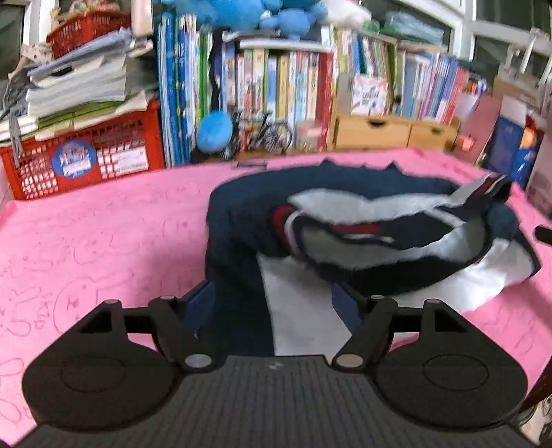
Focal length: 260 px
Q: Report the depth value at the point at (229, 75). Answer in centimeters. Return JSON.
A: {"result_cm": 44.4}
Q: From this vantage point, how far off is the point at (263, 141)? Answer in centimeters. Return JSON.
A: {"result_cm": 52.6}
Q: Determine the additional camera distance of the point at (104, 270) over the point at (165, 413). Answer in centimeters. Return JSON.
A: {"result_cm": 19.7}
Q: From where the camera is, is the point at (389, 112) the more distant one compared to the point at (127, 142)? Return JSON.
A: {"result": true}
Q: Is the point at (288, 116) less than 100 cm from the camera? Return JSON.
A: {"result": true}
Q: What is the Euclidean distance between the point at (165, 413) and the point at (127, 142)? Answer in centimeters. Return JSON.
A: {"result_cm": 47.3}
